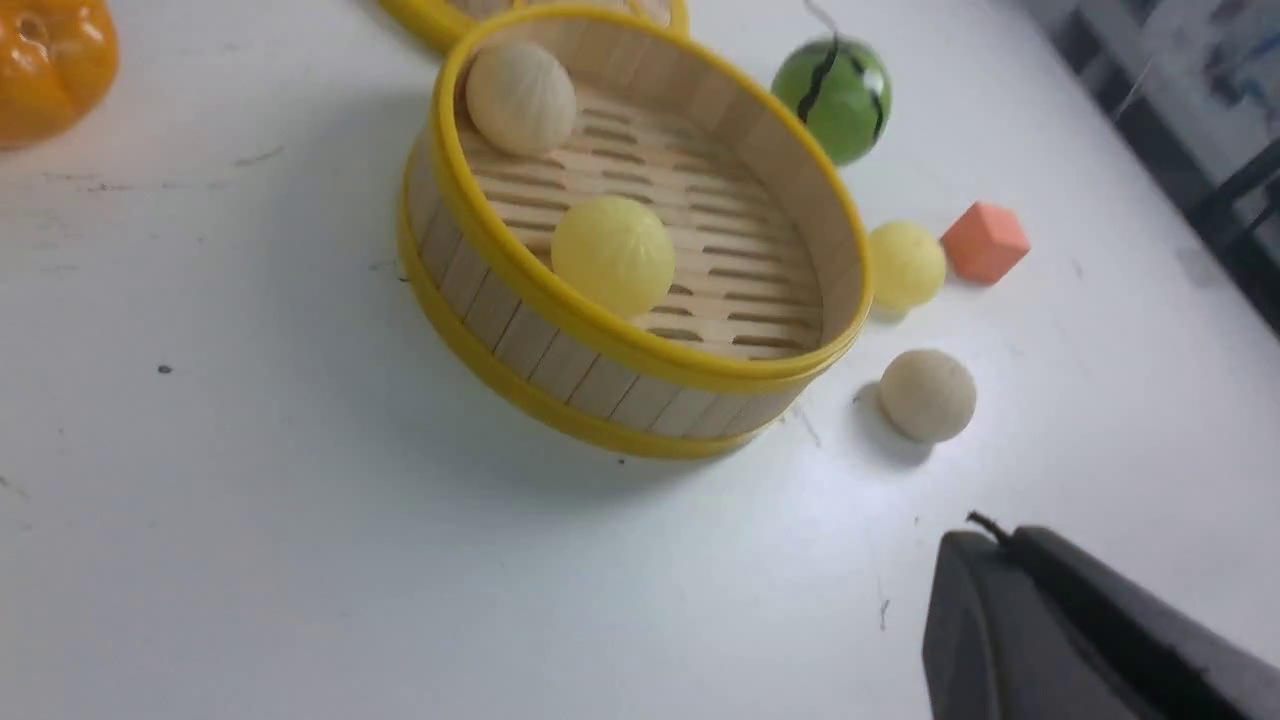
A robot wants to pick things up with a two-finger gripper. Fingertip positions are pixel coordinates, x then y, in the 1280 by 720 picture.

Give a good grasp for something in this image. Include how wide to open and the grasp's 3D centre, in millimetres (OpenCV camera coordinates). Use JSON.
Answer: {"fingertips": [[889, 350], [946, 464]], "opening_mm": 71, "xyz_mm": [145, 18, 482]}

